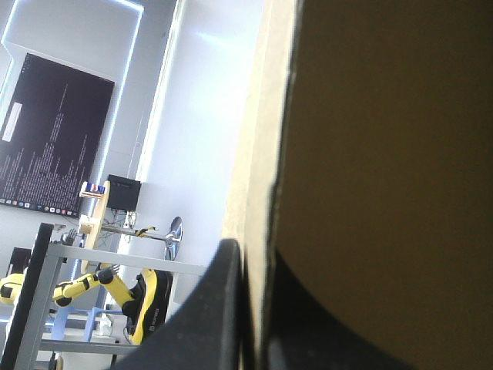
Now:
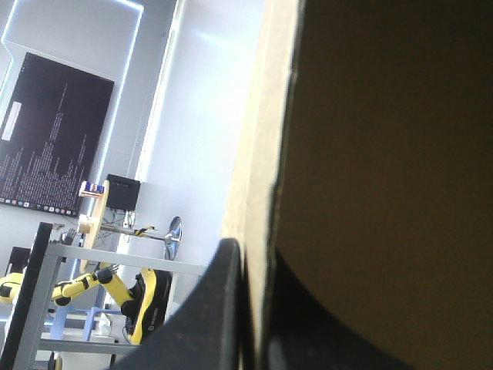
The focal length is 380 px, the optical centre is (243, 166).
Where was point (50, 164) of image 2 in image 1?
[51, 165]
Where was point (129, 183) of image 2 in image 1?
[129, 184]
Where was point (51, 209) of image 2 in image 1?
[52, 209]
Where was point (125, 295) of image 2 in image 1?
[126, 295]
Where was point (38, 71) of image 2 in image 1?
[39, 72]
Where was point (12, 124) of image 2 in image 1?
[13, 125]
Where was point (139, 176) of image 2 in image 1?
[139, 176]
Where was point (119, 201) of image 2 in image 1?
[120, 202]
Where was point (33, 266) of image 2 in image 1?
[34, 266]
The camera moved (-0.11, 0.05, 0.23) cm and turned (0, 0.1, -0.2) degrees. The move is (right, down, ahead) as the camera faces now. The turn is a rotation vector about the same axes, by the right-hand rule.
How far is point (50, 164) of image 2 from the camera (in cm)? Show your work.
Same point in image 1: (51, 165)
Lens distortion: small
Without the rotation = (51, 165) rotated by (0, -0.1, 0.2) degrees = (50, 164)
Disparity in x = 50 - 50 = 0 px, too small to triangulate
Depth by eye: about 394.5 cm
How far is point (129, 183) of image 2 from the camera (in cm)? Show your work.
Same point in image 1: (129, 184)
Lens distortion: small
Without the rotation = (129, 184) rotated by (0, -0.1, 0.2) degrees = (128, 184)
Disparity in x = 128 - 129 = -1 px, too small to triangulate
Depth by eye: about 393.6 cm
